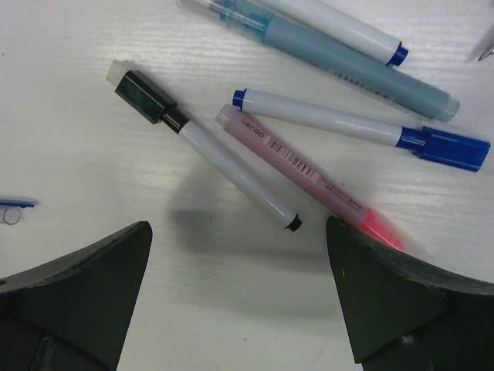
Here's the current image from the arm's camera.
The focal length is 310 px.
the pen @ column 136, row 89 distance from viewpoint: 0.13 m
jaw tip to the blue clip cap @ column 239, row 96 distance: 0.06 m
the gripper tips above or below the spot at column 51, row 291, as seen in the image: above
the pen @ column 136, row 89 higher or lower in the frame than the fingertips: higher
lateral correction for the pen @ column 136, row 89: left
